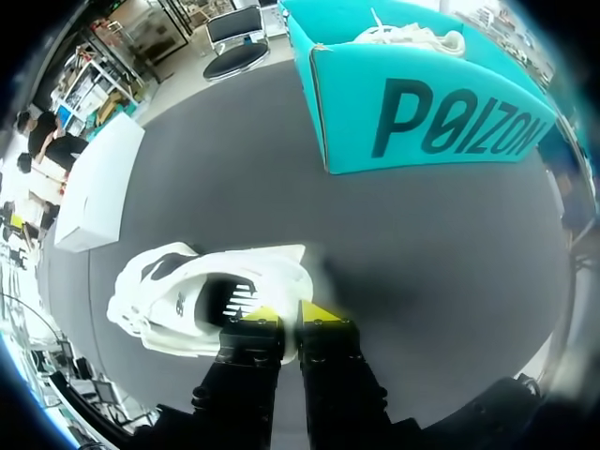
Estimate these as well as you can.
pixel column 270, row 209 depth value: 0.23 m
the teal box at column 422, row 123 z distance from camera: 0.13 m
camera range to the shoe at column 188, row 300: 0.13 m
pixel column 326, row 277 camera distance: 0.20 m
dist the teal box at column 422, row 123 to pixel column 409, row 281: 0.16 m
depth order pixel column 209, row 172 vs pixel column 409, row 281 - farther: pixel column 209, row 172
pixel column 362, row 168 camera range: 0.21 m
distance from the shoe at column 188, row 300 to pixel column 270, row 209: 0.14 m
